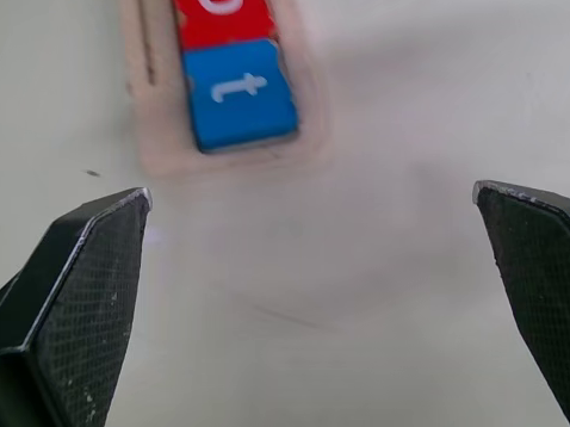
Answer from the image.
Operator: What's the minimum gripper opening that fits around the blue block at (x=242, y=103)? [cm] Just the number.
Robot: 3.1
Operator: How far is the red letter block at (x=221, y=4) from me, looking through this camera? [cm] Just the number.
Robot: 15.6
